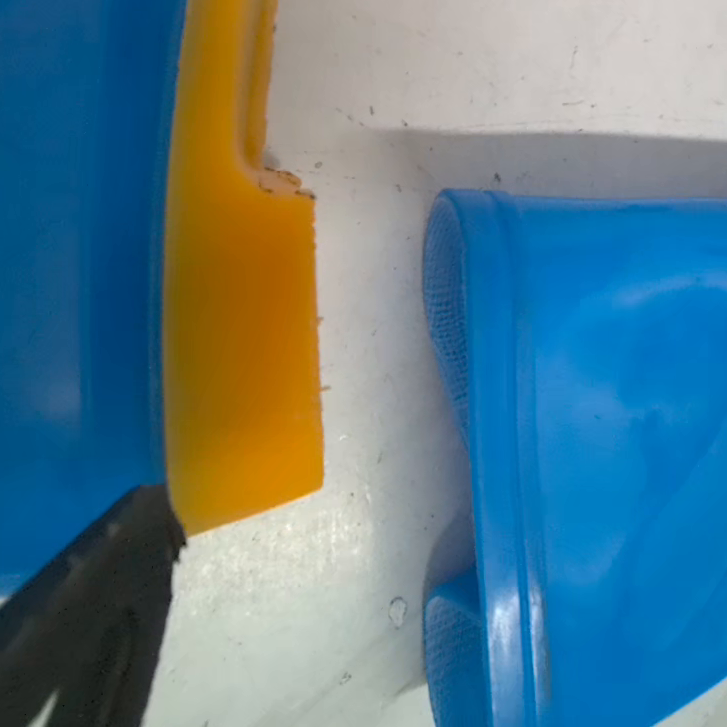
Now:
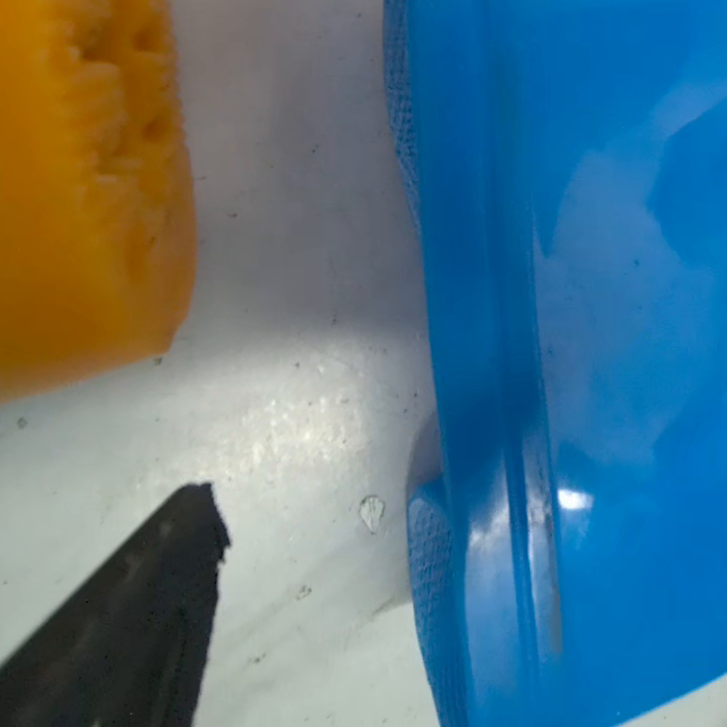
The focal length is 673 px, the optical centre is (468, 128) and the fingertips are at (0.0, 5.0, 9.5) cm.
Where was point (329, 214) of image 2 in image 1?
[381, 380]
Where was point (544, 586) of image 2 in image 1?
[540, 650]
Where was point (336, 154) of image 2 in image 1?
[388, 336]
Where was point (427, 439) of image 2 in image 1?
[440, 550]
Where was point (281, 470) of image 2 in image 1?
[336, 578]
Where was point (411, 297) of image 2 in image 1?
[433, 441]
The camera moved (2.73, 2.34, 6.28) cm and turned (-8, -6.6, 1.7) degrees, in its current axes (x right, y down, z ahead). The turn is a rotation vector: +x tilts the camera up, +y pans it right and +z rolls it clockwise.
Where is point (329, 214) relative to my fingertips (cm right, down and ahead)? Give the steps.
In image 1: (381, 380)
Lens distortion: small
Without the rotation = (381, 380) rotated by (8, 6.6, -1.7) degrees = (467, 277)
Disparity in x = 467 − 329 = 138 px
Pixels from centre = 467 − 468 = -1 px
Depth = (focal length × move right − pixels from centre × move ahead) ÷ disparity = (673 × 2.73 − (-1) × 6.28) ÷ 138 = (1837.29 − (-6.28)) ÷ 138 = 1843.57 ÷ 138 = 13.4 cm
Right of the camera = (x − centre x) × depth ÷ focal length = (329 − 468) × 13.4 ÷ 673 = -2.8 cm
Down from the camera = (y − centre y) × depth ÷ focal length = (214 − 128) × 13.4 ÷ 673 = 1.7 cm
From the fingertips = (right, down, depth) − fingertips = (-2.8, 1.7, 13.4) − (0.0, 5.0, 9.5) = (-2.8, -3.3, 3.9) cm
Between the fingers? no
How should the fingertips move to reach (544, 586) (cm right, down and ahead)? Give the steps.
In image 1: (540, 650)
Lens distortion: small
Without the rotation = (540, 650) rotated by (8, 6.6, -1.7) degrees = (623, 518)
Disparity in x = 623 − 544 = 79 px
Pixels from centre = 623 − 468 = 155 px
Depth = (focal length × move right − pixels from centre × move ahead) ÷ disparity = (673 × 2.73 − 155 × 6.28) ÷ 79 = (1837.29 − 973.4) ÷ 79 = 863.89 ÷ 79 = 10.9 cm
Right of the camera ≈ 1.2 cm
Down from the camera ≈ 6.9 cm
From the fingertips = (right, down, depth) − fingertips = (1.2, 6.9, 10.9) − (0.0, 5.0, 9.5) = (1.2, 1.9, 1.4) cm
Between the fingers? no
